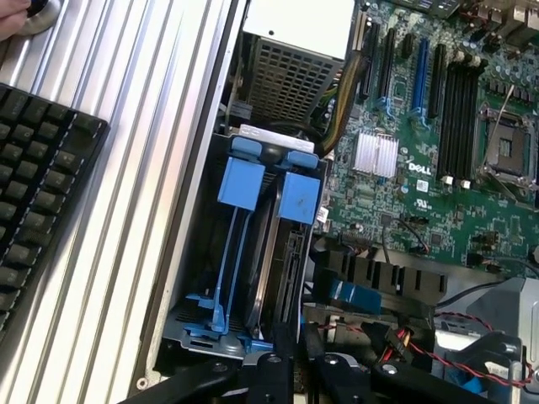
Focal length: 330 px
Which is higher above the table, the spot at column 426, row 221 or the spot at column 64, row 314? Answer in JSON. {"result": "spot at column 426, row 221"}
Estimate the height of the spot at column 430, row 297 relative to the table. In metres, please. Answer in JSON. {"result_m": 0.101}
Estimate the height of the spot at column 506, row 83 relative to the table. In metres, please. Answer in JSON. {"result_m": 0.026}
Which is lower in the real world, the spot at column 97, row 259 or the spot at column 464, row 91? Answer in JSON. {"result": "spot at column 97, row 259"}
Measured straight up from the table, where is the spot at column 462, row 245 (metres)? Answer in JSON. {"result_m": 0.027}
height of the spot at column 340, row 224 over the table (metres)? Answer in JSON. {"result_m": 0.026}
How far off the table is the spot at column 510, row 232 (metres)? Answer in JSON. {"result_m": 0.027}
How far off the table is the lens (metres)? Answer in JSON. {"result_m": 0.336}
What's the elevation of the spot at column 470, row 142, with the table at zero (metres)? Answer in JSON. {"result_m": 0.029}
